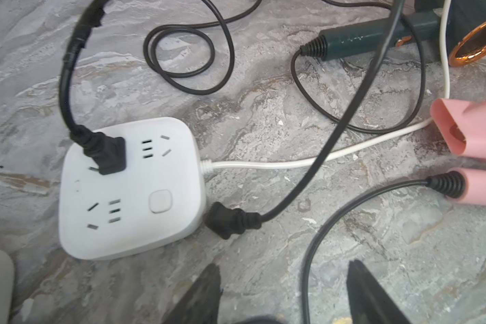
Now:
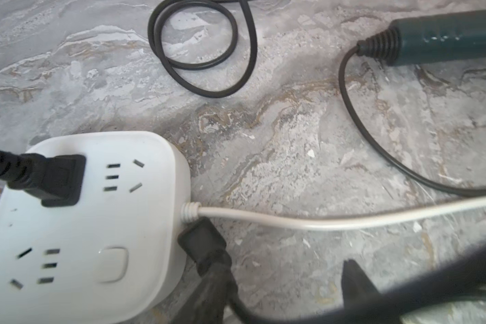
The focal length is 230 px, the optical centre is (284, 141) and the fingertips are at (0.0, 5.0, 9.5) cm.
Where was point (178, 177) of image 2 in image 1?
[194, 144]
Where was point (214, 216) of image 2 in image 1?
[224, 167]
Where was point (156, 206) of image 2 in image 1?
[184, 162]
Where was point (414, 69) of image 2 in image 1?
[339, 61]
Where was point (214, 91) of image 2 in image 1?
[204, 90]
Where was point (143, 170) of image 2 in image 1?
[169, 141]
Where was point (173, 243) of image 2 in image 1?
[201, 182]
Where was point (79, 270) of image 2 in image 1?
[138, 209]
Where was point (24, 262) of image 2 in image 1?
[95, 212]
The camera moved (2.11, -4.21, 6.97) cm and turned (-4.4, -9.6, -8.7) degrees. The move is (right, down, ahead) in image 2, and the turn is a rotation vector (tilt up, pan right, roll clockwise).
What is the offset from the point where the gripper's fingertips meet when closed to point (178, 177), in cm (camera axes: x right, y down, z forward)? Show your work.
Match in image 1: (194, 144)
Lens distortion: small
With the camera's turn undone = (194, 144) rotated by (4.4, 9.6, 8.7) degrees = (238, 116)
Disparity in y = 116 - 177 = -61 px
Pixels from centre = 116 - 141 = -25 px
Depth = (focal length * move down - pixels from centre * move ahead) / disparity = (230 * (-4.21) - (-25) * 6.97) / (-61) = (-968.3 - (-174.25)) / (-61) = -794.05 / (-61) = 13.0 cm
Right of the camera ≈ -5.9 cm
Down from the camera ≈ 1.9 cm
From the fingertips = (right, down, depth) - fingertips = (-5.9, 1.9, 13.0) - (0.0, 5.0, 9.5) = (-5.9, -3.1, 3.5) cm
Would the fingertips close on that exact spot? no
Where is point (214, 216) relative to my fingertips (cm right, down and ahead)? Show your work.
Match in image 1: (224, 167)
Lens distortion: small
With the camera's turn undone = (224, 167) rotated by (4.4, 9.6, 8.7) degrees = (262, 143)
Disparity in y = 143 - 216 = -73 px
Pixels from centre = 143 - 141 = 2 px
Depth = (focal length * move down - pixels from centre * move ahead) / disparity = (230 * (-4.21) - 2 * 6.97) / (-73) = (-968.3 - 13.94) / (-73) = -982.24 / (-73) = 13.5 cm
Right of the camera ≈ -4.1 cm
Down from the camera ≈ 4.1 cm
From the fingertips = (right, down, depth) - fingertips = (-4.1, 4.1, 13.5) - (0.0, 5.0, 9.5) = (-4.1, -0.9, 4.0) cm
Would the fingertips close on that exact spot? no
